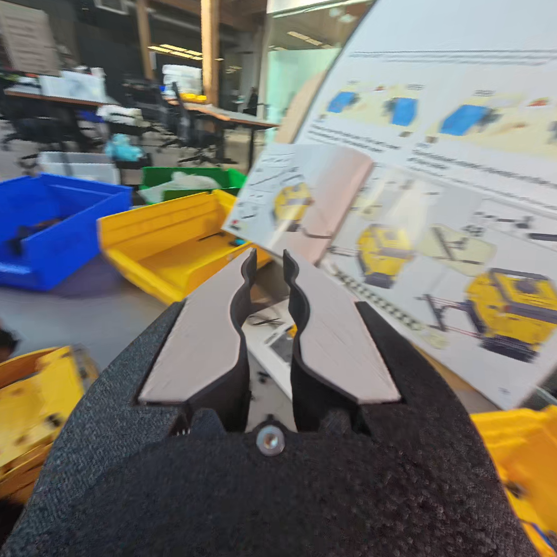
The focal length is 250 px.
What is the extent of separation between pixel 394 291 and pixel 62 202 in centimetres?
75.4

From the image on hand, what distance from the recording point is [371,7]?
0.931ft

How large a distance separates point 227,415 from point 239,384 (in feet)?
0.866

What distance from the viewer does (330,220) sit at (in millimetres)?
262

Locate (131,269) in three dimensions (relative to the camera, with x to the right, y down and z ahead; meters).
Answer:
(-0.241, -0.014, 0.415)

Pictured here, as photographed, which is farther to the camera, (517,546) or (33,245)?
(33,245)

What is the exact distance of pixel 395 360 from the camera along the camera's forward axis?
0.242ft

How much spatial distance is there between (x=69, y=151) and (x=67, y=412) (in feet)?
10.578

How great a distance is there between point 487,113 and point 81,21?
7.792 metres

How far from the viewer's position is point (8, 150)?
303.8 centimetres

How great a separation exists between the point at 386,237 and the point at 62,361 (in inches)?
12.54

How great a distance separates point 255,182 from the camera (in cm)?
34.4

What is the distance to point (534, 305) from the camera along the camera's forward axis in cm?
17.1

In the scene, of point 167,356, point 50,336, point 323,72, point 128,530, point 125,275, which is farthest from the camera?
point 125,275

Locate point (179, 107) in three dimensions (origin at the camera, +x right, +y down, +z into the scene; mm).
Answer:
(-1221, -2109, 3102)

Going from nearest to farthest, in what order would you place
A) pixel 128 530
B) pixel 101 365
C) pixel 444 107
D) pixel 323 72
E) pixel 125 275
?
1. pixel 128 530
2. pixel 444 107
3. pixel 323 72
4. pixel 101 365
5. pixel 125 275

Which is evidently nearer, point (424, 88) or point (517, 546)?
point (517, 546)

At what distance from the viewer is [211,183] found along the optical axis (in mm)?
772

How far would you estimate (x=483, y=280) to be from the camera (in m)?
0.190

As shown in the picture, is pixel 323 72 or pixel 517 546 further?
pixel 323 72

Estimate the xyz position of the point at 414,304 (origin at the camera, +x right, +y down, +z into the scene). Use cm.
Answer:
(11.4, 2.2, 21.5)

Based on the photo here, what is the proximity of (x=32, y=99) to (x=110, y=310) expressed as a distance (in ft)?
10.517

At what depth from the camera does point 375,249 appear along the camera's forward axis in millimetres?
241
